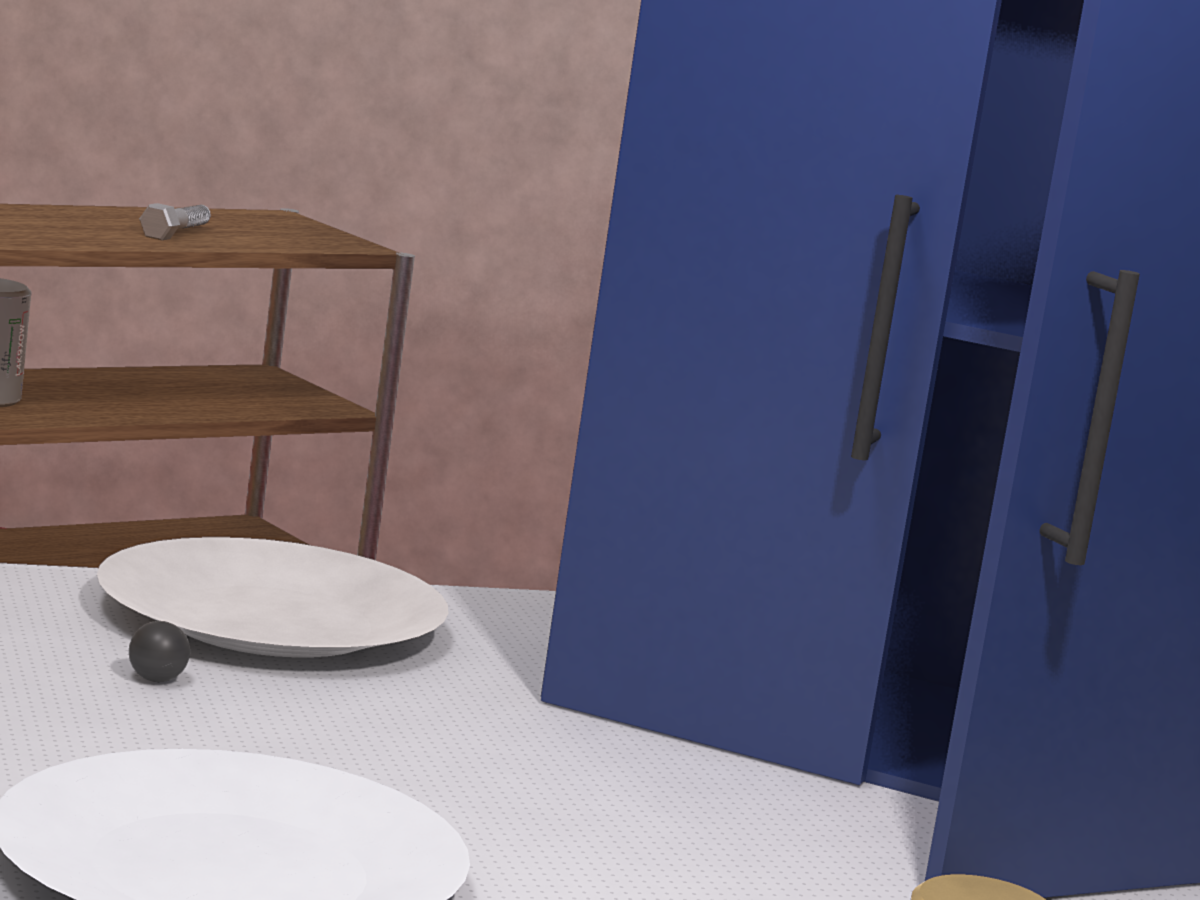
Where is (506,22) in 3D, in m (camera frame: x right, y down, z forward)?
(-0.145, -0.661, 4.252)

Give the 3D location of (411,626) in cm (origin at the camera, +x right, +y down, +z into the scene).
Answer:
(-13.3, 12.4, 193.4)

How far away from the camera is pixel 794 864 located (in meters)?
1.637

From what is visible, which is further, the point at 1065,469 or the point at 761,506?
the point at 761,506

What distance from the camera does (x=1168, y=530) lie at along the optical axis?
5.262 feet

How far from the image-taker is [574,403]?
4.368m

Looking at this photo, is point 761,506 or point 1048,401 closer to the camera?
point 1048,401

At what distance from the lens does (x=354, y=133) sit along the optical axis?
4.318m

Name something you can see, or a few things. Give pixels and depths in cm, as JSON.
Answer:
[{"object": "ball", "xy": [159, 651], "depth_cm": 176.9}]

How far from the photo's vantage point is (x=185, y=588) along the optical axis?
1.977m

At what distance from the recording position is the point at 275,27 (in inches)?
169.17

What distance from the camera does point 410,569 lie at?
4461 mm

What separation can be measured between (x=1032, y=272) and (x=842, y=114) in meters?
0.272

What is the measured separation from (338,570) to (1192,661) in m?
0.676

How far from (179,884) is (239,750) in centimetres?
22.5

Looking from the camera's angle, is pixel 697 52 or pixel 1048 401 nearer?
pixel 1048 401

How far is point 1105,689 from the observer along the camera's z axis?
1.614m

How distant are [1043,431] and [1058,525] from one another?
60 millimetres
